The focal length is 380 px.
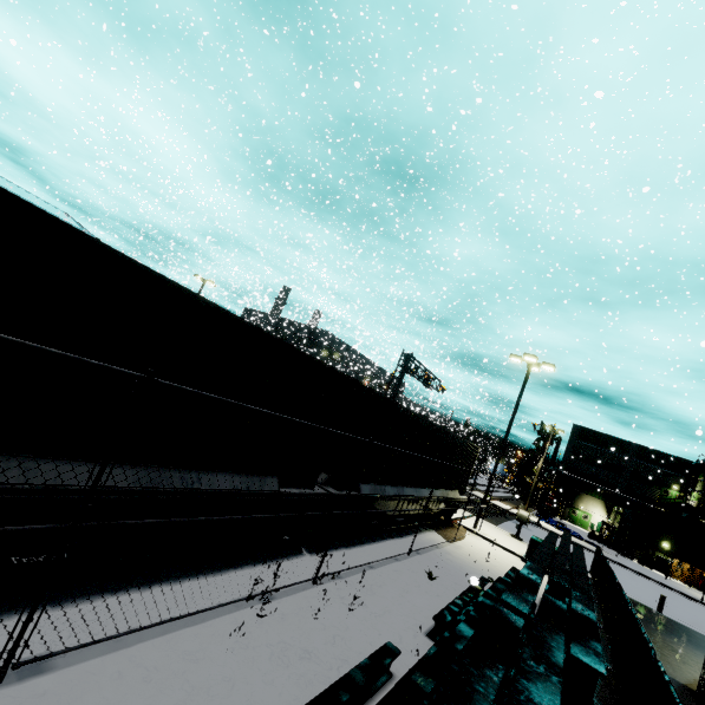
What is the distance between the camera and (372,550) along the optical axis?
422 inches

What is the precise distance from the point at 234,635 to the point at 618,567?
37.2m

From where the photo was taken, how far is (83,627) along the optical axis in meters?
4.40

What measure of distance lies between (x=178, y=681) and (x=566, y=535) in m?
12.0

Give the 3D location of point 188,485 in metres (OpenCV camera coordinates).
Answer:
(-2.41, 1.99, 5.59)

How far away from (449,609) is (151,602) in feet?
20.1

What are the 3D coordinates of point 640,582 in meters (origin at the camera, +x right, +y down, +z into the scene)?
(21.22, 17.06, 27.35)

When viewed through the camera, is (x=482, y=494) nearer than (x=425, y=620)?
No

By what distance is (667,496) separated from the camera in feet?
176

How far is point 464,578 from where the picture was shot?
12011 millimetres

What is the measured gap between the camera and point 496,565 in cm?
1521

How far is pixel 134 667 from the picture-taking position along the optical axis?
4.29 m

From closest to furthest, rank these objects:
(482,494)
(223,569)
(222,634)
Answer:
(222,634), (223,569), (482,494)

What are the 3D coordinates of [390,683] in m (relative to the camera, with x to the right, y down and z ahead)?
(0.59, 5.09, 5.74)

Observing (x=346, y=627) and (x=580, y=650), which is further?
(x=346, y=627)

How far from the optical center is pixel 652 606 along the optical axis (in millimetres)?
18983

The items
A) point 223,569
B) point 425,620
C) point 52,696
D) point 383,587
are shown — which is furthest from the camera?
point 383,587

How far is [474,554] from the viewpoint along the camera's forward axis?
15.4m

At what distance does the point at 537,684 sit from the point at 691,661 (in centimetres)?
834

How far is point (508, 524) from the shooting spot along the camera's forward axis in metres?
29.0

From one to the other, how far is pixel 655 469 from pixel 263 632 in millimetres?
69281

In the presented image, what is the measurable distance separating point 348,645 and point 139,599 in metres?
3.39

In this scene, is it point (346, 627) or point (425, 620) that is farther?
point (425, 620)
